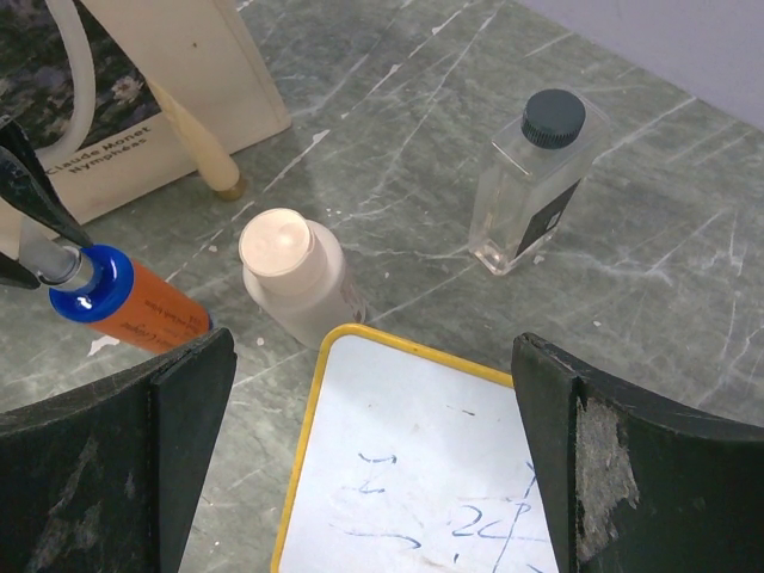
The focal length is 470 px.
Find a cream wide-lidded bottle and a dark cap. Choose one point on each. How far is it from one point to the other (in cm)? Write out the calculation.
Cream wide-lidded bottle: pixel (299, 279), depth ≈ 29.1 cm
Dark cap: pixel (555, 114), depth ≈ 27.6 cm
Offset in the image plane ≈ 18.3 cm
Depth offset = 29.1 - 27.6 = 1.5 cm
Straight-line distance = √(offset in the image plane² + depth offset²) = √(18.3² + 1.5²) = 18.4 cm
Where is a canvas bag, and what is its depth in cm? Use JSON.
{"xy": [189, 44], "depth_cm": 40.1}
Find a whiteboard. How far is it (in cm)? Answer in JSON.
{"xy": [418, 482], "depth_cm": 28.7}
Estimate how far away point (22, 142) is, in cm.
25.8
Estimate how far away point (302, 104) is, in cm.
52.3
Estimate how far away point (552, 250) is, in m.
0.437
